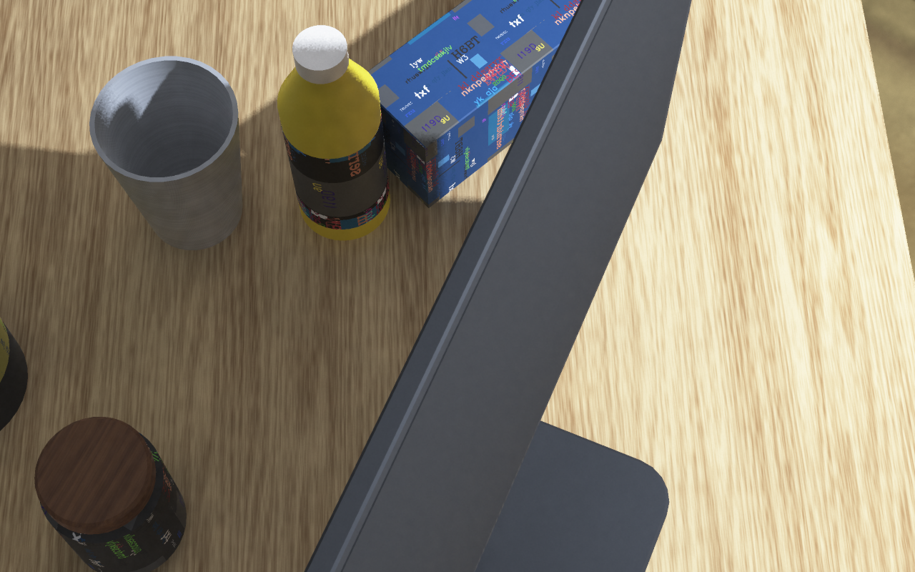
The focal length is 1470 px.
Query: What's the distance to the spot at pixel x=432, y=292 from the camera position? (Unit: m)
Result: 0.927
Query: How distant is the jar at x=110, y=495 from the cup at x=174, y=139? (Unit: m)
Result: 0.261
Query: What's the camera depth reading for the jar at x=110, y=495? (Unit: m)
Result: 0.770
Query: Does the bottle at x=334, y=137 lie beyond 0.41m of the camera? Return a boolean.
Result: True
